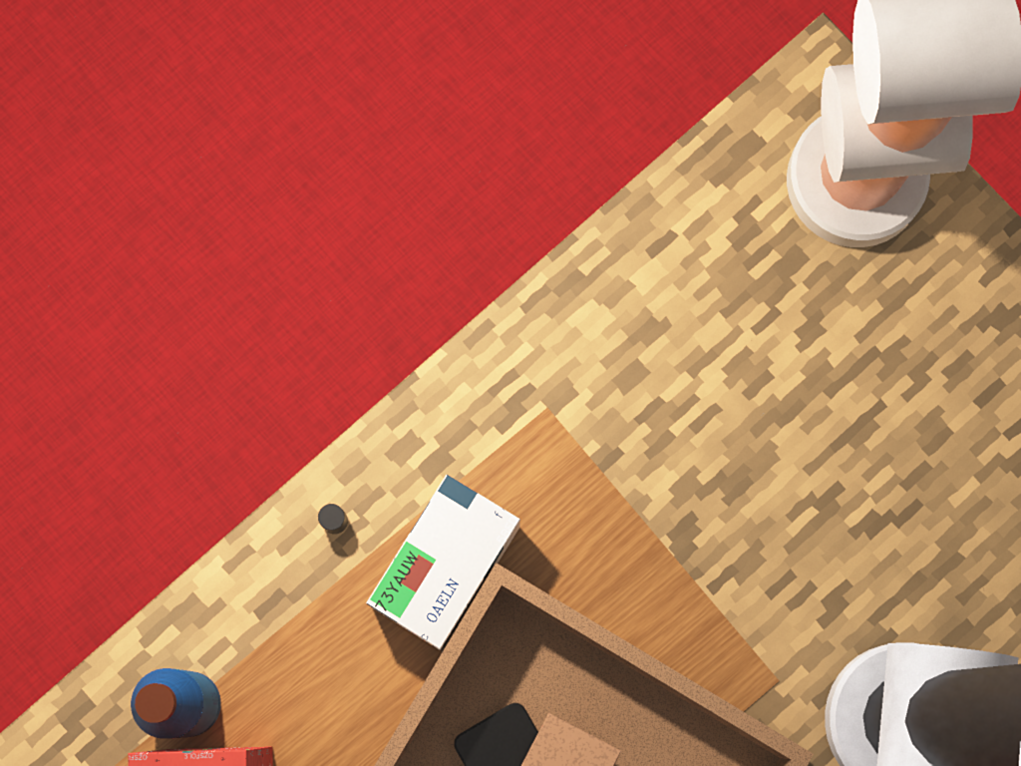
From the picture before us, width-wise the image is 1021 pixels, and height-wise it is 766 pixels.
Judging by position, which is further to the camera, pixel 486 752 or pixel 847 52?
pixel 847 52

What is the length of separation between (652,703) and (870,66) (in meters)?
0.58

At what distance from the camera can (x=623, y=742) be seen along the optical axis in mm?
1669

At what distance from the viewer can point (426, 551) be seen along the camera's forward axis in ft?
5.34

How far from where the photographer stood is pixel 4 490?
8.190 feet

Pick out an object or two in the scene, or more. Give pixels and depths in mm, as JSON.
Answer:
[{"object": "cylinder", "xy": [332, 519], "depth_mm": 1666}]

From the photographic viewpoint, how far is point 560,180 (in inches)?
100.91

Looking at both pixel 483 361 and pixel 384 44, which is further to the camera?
pixel 384 44

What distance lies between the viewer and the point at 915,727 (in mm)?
1432

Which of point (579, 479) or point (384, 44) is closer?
point (579, 479)

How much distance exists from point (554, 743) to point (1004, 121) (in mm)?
1311

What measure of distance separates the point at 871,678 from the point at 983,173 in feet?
3.61

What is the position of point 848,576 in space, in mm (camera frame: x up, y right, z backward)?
(-167, 290, -1696)

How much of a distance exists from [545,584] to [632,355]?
0.704 ft

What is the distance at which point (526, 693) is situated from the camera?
1.68 meters

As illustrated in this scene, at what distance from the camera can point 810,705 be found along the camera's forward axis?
1.68 m

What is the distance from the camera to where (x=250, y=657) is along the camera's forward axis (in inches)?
66.28

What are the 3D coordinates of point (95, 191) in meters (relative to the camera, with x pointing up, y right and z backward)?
(0.249, -0.539, -2.561)
